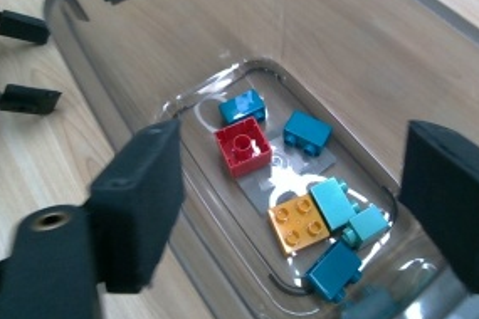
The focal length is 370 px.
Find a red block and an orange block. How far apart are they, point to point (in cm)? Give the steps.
Red block: at (241, 148), depth ≈ 26.4 cm
Orange block: at (298, 222), depth ≈ 24.1 cm
Offset in the image plane ≈ 6.1 cm
Depth offset = 26.4 - 24.1 = 2.3 cm
Distance = √(offset in the image plane² + depth offset²) = √(6.1² + 2.3²) = 6.5 cm
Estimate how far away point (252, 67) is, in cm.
32.3
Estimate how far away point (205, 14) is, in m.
0.275
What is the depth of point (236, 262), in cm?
24.0
